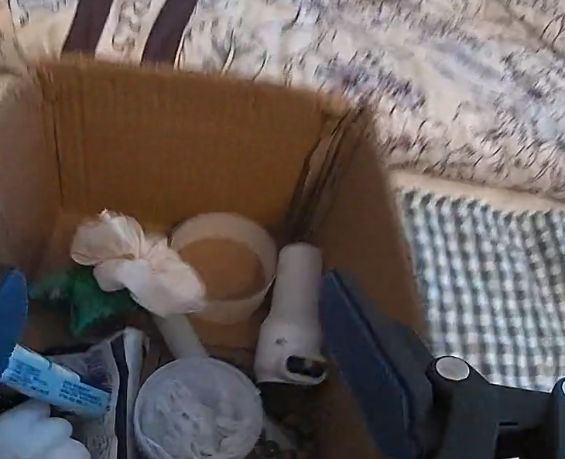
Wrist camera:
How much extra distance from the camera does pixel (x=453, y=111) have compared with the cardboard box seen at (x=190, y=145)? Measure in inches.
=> 6.1 inches
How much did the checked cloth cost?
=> Can't tell from the photo.
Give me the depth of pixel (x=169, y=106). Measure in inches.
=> 11.2 inches
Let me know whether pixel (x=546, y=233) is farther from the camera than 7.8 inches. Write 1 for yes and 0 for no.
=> 1
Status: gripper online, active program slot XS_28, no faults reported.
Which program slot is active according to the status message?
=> The active program slot is XS_28.
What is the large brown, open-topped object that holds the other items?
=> It is a cardboard box.
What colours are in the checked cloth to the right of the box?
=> The checked cloth is dark bluish-green and white.
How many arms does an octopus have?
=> Eight arms.
